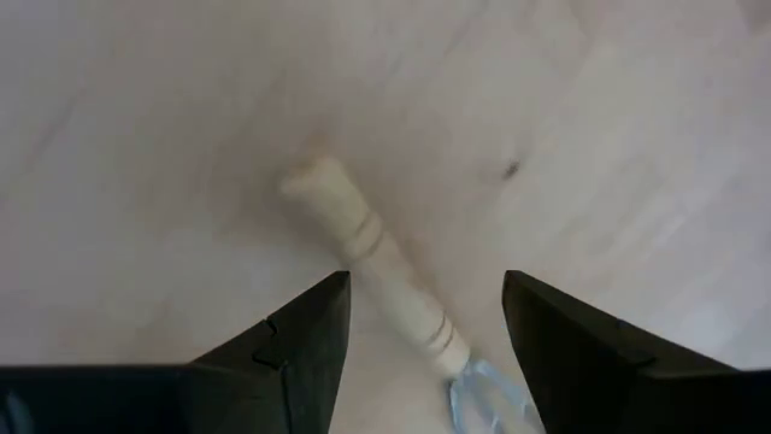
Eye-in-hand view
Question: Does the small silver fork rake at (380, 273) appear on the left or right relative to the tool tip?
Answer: left

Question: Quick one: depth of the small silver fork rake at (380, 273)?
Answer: about 13.8 centimeters

